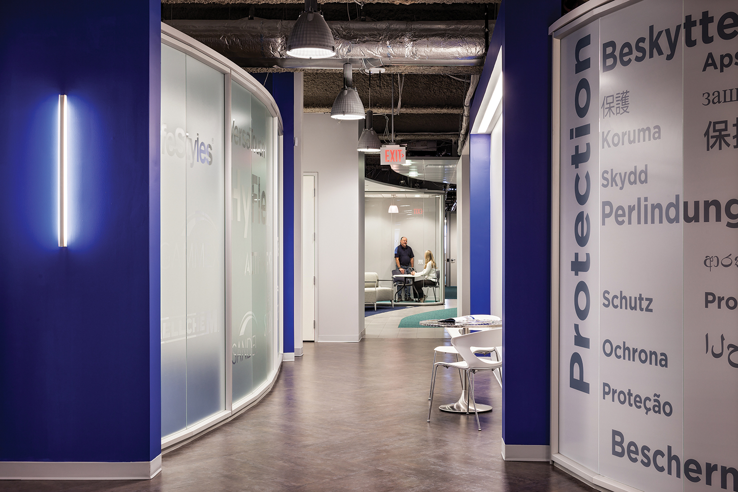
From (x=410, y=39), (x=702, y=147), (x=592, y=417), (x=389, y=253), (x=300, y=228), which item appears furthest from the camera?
(x=389, y=253)

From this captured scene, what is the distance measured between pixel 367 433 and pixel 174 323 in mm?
1748

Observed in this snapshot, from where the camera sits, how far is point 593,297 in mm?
3537

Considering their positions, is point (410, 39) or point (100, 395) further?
point (410, 39)

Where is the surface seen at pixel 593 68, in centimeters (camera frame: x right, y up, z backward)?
(144, 114, -354)

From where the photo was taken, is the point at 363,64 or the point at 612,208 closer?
the point at 612,208

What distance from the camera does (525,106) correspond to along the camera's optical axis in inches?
155

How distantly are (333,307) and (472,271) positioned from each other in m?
2.49

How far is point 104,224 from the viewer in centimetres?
360

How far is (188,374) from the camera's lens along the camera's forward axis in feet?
13.9

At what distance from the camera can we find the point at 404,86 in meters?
9.75

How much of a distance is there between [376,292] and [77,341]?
11.4 meters

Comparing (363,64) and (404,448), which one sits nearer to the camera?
(404,448)

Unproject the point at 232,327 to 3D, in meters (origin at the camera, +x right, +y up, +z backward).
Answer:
(-1.22, -0.73, -4.91)

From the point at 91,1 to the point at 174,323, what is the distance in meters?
2.27

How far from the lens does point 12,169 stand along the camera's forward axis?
3.61 metres

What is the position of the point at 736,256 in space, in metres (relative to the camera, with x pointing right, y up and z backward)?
(1.85, -0.05, -2.78)

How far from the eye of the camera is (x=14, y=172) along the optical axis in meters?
3.61

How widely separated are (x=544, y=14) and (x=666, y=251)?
192 centimetres

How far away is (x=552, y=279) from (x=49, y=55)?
146 inches

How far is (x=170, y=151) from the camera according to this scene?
160 inches

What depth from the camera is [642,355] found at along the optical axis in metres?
3.17

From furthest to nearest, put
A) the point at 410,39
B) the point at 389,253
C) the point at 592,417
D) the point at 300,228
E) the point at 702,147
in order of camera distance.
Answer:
the point at 389,253
the point at 300,228
the point at 410,39
the point at 592,417
the point at 702,147
